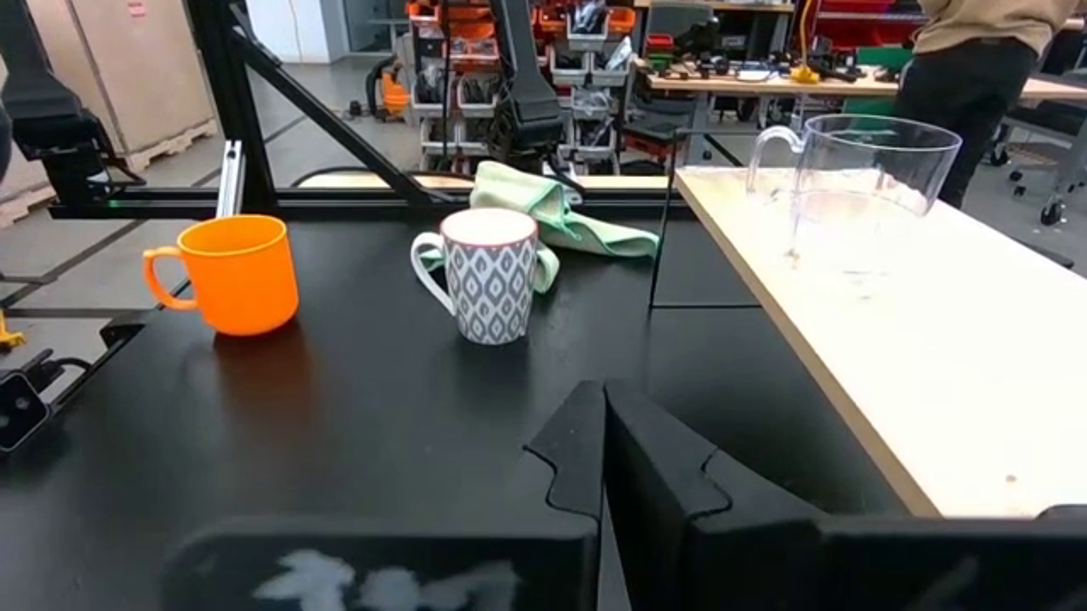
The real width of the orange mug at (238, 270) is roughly 0.126 m.
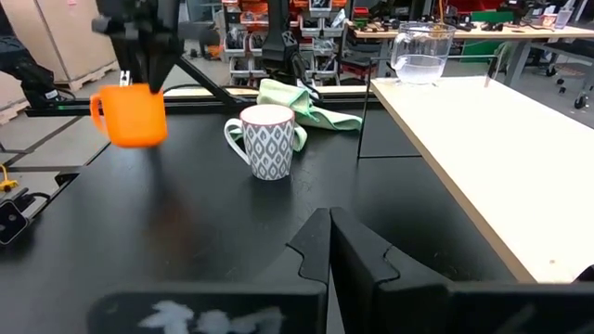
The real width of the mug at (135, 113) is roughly 0.108 m.
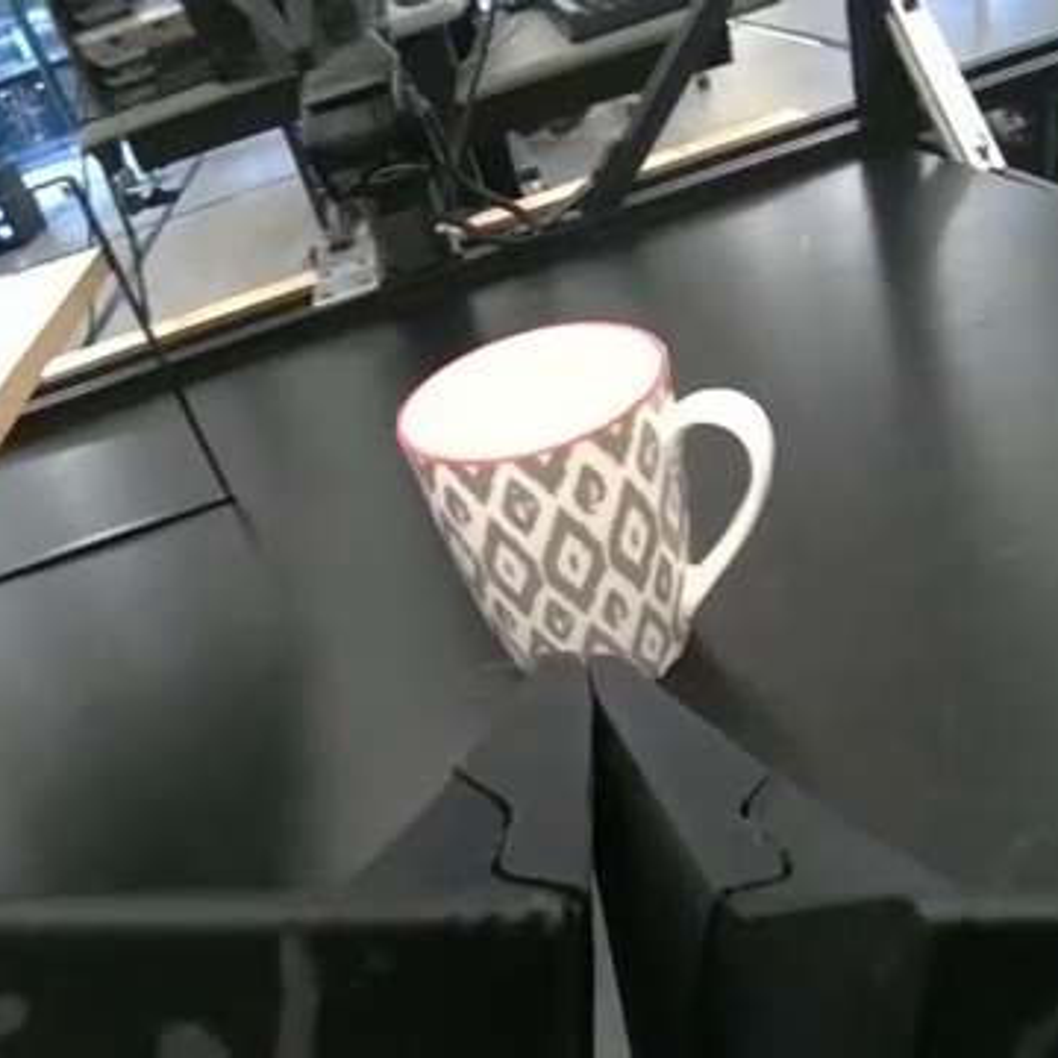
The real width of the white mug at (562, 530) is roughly 0.101 m.
